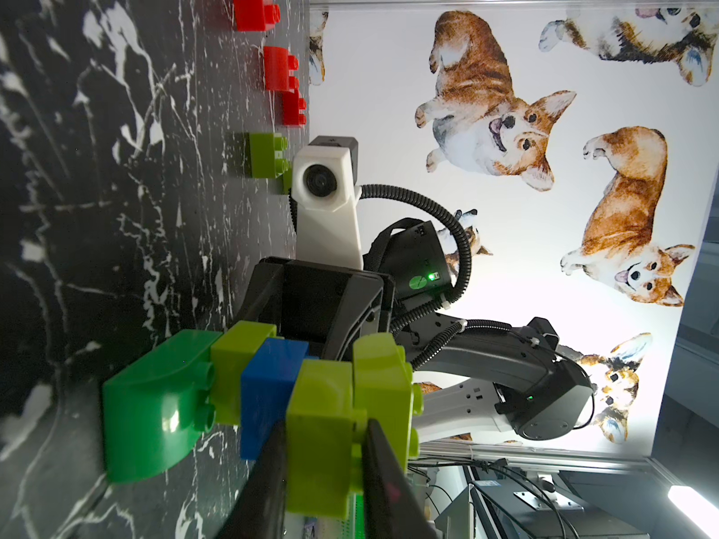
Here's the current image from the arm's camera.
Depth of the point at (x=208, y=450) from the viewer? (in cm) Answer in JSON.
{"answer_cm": 16.2}
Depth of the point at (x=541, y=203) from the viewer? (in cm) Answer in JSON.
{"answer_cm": 77.1}
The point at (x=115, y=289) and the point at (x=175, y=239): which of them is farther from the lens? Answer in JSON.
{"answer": "point at (x=175, y=239)"}
